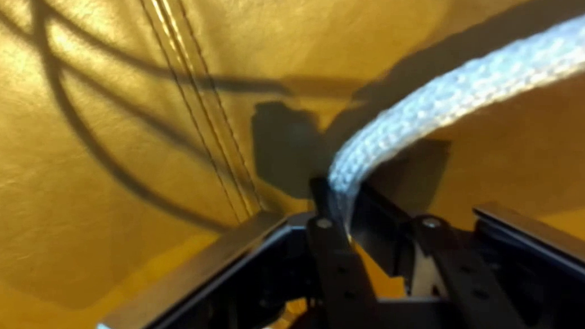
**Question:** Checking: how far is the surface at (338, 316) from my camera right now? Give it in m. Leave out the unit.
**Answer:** 0.082

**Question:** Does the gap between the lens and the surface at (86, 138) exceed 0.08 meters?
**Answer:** yep

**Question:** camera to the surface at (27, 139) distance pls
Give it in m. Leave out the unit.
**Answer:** 0.149

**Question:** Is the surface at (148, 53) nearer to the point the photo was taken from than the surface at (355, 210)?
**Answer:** yep

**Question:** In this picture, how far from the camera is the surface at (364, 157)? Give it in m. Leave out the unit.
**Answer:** 0.152

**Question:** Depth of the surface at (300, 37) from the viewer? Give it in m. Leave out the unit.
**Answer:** 0.136

